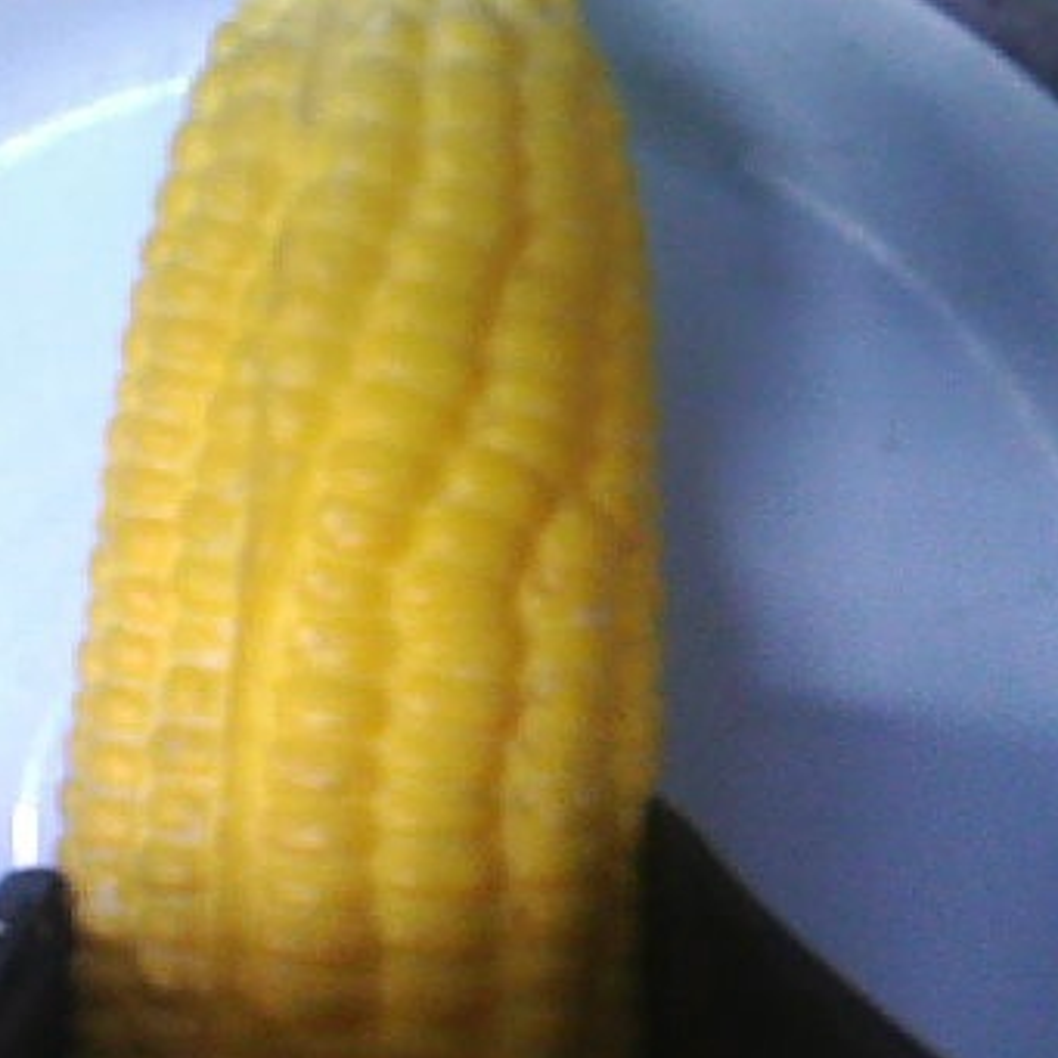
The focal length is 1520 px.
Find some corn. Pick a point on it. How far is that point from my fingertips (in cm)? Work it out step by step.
Where the fingertips would meet: at (370, 976), depth ≈ 11.7 cm
Corn: at (364, 724), depth ≈ 10.3 cm
Forward = object depth - fingertip depth = 10.3 - 11.7 = -1.4 cm
Right of the fingertips ≈ -0.1 cm
Down from the fingertips ≈ -2.1 cm
Distance = √(forward² + right² + down²) = √((-1.4)² + (-0.1)² + (-2.1)²) = 2.5 cm
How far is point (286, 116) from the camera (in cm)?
11.0
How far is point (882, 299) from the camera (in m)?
0.136
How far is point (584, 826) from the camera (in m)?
0.107
